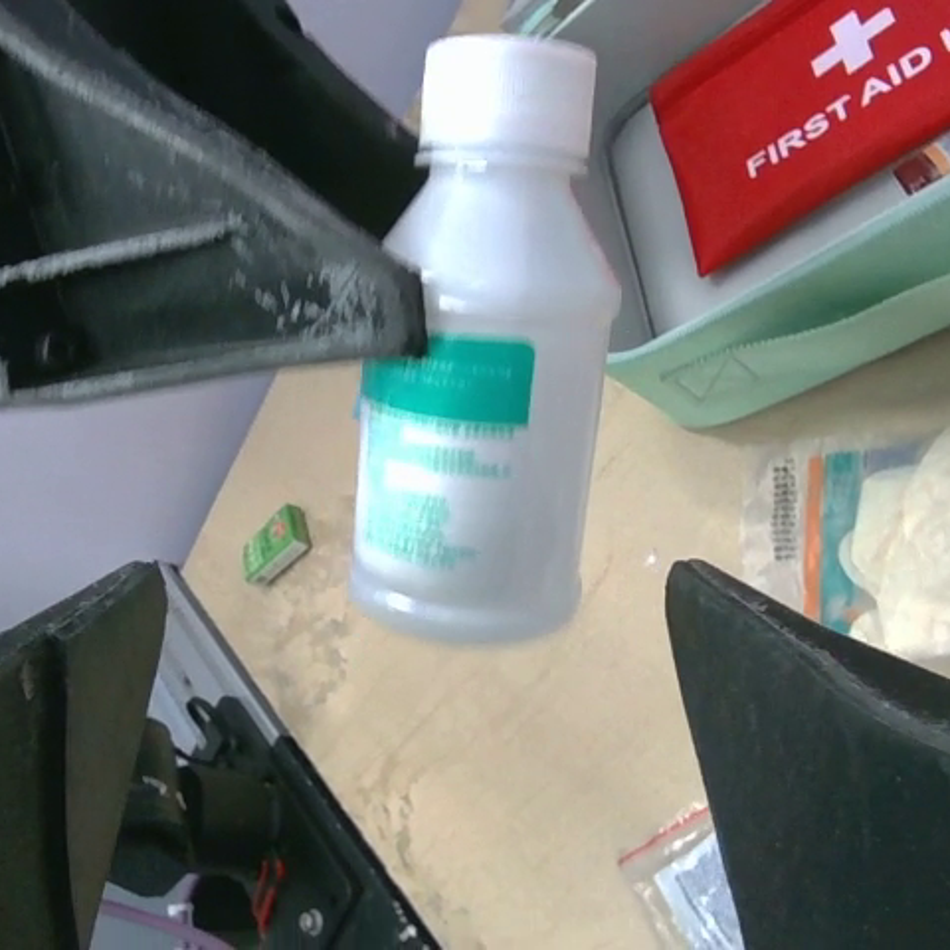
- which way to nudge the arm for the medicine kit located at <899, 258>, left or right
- right
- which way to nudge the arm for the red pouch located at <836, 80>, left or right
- right
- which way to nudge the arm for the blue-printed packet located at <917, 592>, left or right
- right
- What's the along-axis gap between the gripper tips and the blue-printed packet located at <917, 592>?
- 3.4 inches
